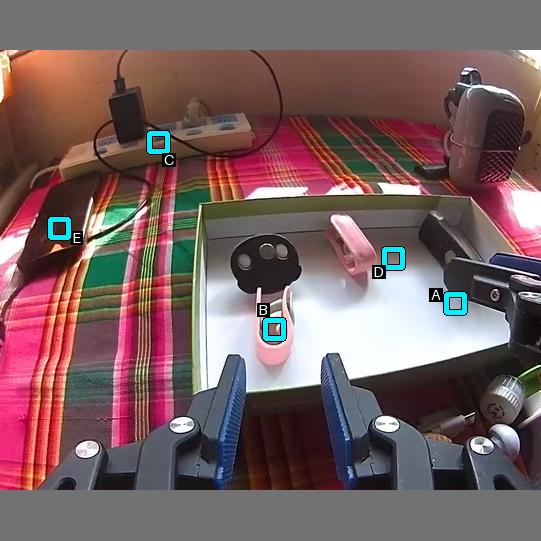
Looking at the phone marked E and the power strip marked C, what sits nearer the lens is the phone.
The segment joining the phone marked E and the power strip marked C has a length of 6.4 in.
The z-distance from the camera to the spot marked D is 9.4 in.
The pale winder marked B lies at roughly 7.2 in from the camera.
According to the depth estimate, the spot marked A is 8.2 in from the camera.
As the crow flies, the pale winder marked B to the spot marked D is 4.7 in.
